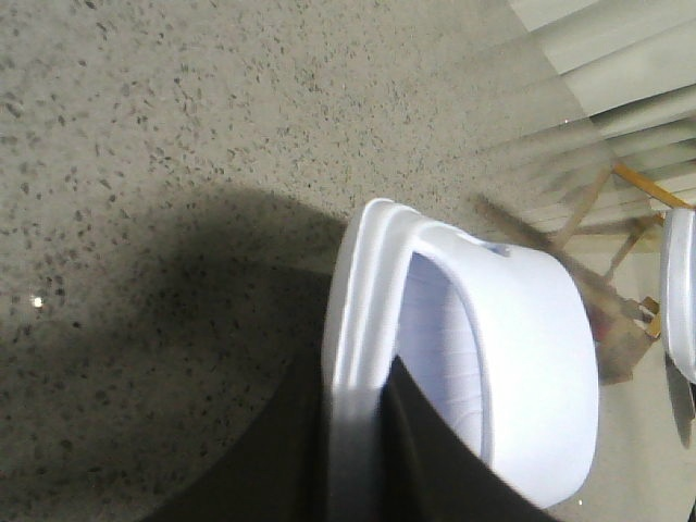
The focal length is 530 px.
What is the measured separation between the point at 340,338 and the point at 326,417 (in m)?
0.014

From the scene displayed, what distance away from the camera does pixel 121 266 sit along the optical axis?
5.86 inches

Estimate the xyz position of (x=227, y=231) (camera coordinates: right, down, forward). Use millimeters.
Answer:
(-41, -3, 183)

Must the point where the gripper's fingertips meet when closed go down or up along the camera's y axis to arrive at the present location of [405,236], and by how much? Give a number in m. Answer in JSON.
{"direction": "up", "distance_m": 0.034}

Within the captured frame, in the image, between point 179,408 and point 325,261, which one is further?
point 325,261

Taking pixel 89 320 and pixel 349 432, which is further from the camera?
pixel 89 320

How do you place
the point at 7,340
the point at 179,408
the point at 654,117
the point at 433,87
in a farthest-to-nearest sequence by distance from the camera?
the point at 654,117
the point at 433,87
the point at 179,408
the point at 7,340

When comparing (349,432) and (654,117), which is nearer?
(349,432)

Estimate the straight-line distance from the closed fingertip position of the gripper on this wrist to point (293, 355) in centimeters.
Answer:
8.4

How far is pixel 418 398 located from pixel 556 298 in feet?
0.255

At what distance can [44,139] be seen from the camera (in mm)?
138

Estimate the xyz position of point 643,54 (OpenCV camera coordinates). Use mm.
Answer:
(378, -237, 696)

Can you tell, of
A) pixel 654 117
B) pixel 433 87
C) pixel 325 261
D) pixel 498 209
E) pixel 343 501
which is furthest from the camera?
pixel 654 117

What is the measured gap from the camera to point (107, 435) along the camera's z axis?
137 millimetres

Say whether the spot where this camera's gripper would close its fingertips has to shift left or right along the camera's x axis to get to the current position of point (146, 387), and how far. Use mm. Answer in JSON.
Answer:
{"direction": "left", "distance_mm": 55}

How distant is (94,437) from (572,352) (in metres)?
0.128

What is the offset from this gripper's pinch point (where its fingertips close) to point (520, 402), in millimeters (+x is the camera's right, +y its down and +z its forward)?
(42, 7, 16)

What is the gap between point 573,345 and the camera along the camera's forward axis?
0.499ft

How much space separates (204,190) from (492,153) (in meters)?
0.307

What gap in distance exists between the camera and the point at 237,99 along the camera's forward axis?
0.655 ft

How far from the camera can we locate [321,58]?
0.825 feet

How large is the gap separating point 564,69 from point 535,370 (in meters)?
0.674

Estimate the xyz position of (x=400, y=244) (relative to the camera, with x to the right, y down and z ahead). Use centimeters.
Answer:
(1.2, 0.1, 12.5)

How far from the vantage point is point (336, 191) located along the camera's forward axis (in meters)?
0.242

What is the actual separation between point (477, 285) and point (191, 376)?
88 mm

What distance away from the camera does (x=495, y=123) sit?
1.489ft

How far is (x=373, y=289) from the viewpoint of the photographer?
0.108 m
